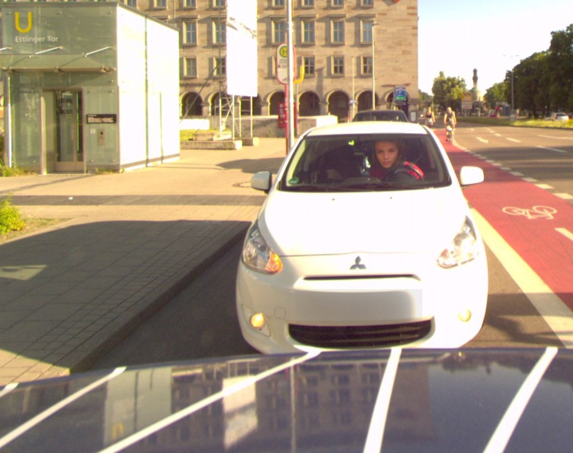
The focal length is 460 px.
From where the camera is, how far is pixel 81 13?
1186 cm

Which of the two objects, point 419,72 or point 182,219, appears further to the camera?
point 419,72

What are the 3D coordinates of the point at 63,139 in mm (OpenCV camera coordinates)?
(-5629, -2429, 13604)

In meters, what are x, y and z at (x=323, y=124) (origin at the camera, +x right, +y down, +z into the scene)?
(2.46, -6.49, 29.63)

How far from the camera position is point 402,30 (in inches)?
1982

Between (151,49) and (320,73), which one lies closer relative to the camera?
(151,49)

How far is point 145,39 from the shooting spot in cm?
1312

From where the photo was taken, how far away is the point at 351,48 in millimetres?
52240

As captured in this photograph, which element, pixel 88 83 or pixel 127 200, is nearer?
pixel 127 200

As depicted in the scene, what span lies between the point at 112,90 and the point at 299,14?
46273mm

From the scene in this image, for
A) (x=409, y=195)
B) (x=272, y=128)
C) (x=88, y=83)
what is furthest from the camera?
(x=272, y=128)

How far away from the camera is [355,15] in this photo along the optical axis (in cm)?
5116

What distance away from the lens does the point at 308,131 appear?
28.0 meters

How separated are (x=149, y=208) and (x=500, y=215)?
584 centimetres

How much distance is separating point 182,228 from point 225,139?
14.7m

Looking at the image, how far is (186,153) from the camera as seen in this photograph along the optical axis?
18.9 m

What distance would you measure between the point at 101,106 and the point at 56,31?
6.92 feet

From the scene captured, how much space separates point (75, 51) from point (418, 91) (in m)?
46.2

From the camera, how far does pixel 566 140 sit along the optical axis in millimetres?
19809

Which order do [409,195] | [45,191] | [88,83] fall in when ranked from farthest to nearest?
[88,83] → [45,191] → [409,195]

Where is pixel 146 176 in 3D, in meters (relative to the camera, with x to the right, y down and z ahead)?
(-3.38, -1.39, 12.94)

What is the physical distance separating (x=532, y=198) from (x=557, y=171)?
375 centimetres

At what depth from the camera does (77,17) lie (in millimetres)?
11936
